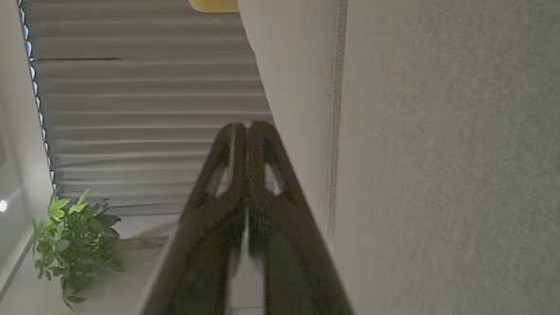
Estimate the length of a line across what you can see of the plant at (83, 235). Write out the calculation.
Real size ≈ 66.4 cm
Endpoints: (39, 274), (109, 214)
Size in the image = √((109 - 39)² + (274 - 214)²) = 92 px
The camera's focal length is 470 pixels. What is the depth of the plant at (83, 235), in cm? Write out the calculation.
Depth = focal length · real size / size in the image = 470 · 66.4 / 92 = 339.2 cm
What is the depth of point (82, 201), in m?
3.859
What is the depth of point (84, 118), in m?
4.088
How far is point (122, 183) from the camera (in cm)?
433.8
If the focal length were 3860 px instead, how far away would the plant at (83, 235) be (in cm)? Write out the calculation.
Depth = focal length · real size / size in the image = 3860 · 66.4 / 92 = 2785.9 cm
